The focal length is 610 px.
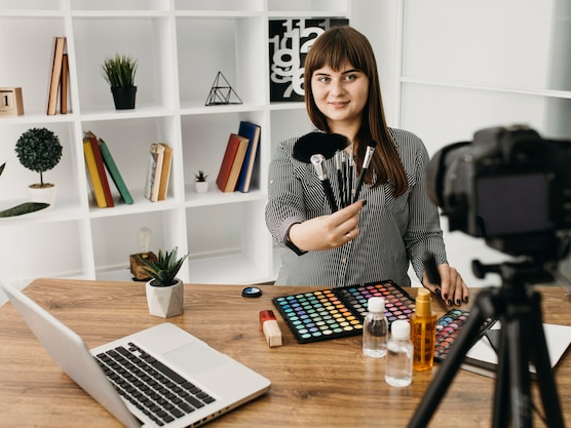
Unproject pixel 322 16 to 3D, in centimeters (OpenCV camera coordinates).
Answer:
(19, -101, 314)

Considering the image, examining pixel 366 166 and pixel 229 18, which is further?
pixel 229 18

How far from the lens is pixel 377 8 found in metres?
3.35

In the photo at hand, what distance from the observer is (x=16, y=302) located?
1.18m

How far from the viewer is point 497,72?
2.54m

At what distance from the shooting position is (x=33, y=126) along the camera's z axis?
3.12 meters

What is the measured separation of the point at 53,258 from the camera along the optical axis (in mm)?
3398

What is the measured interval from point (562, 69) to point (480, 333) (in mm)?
1334

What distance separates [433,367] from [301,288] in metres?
0.48

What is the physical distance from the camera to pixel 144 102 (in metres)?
3.32

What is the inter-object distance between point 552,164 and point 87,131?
2.69 meters

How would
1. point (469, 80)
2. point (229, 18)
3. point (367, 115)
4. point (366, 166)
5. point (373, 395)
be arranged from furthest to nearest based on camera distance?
point (229, 18), point (469, 80), point (367, 115), point (366, 166), point (373, 395)

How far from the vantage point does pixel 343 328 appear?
1.36 metres

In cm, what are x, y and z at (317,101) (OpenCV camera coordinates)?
(10, -34, 183)

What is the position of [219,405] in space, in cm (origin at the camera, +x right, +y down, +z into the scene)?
(-12, 34, 108)

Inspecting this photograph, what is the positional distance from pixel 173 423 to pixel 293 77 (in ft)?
7.87

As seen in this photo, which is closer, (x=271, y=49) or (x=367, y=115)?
(x=367, y=115)

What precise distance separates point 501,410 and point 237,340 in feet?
2.19

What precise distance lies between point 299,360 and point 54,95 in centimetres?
206

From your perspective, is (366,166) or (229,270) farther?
(229,270)

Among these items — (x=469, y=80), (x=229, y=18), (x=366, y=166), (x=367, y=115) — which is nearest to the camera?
(x=366, y=166)

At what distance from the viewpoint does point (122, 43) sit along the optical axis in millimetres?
3221

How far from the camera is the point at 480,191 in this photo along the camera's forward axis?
0.72 meters
